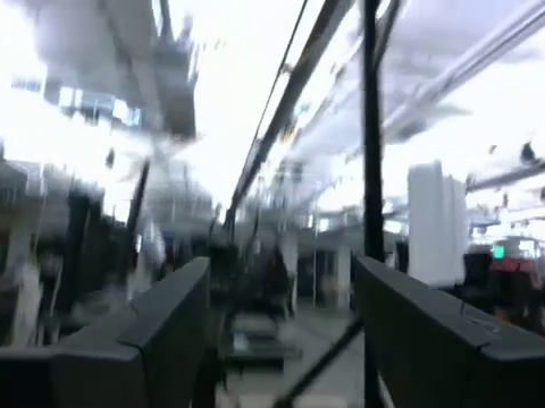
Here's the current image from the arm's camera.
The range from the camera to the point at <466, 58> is 3.31 m.
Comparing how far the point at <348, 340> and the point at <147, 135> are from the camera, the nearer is the point at <348, 340>.
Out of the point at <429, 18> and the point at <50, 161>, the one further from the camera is the point at <50, 161>.
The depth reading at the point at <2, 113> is 3.83 m.
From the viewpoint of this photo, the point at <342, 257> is 4.82 m away.
